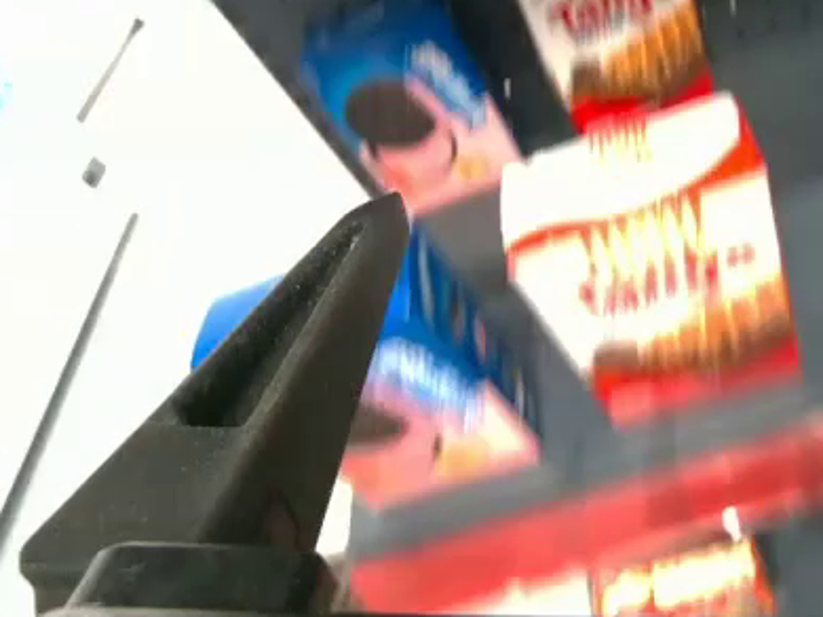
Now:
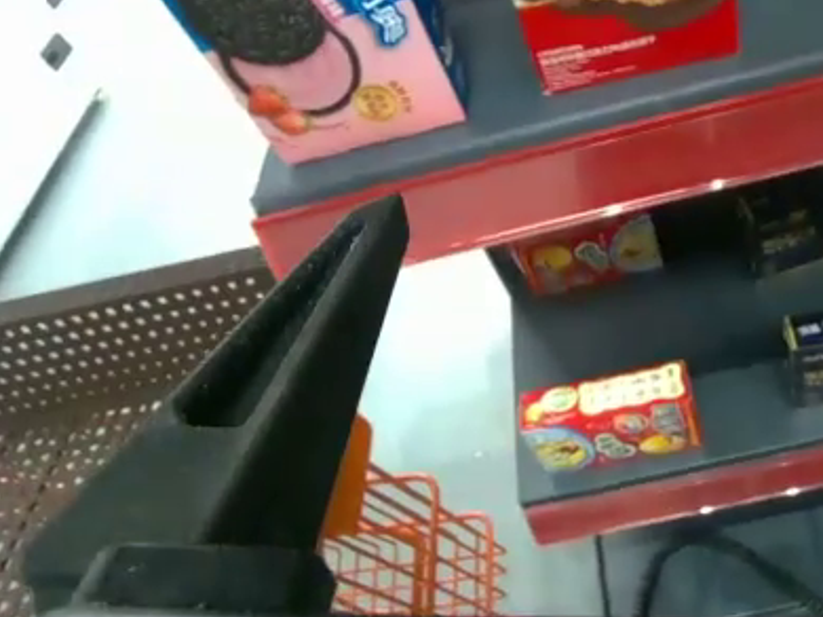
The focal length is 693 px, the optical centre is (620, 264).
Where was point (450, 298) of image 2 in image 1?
hidden
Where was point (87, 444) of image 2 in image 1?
out of view
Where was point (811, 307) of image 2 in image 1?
out of view
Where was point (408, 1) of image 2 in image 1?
[486, 394]
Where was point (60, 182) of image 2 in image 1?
[105, 302]
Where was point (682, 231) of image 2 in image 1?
hidden
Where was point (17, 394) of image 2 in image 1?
out of view
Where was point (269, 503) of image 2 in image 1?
on the gripper
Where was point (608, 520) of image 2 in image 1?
out of view
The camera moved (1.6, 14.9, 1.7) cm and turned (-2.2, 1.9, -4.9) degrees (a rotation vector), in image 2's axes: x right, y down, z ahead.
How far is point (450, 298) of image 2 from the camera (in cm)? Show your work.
Same point in image 1: hidden, so can't triangulate
Estimated depth ≈ 152.8 cm
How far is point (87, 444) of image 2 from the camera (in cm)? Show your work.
Same point in image 1: out of view, so can't triangulate
Estimated depth ≈ 44.3 cm
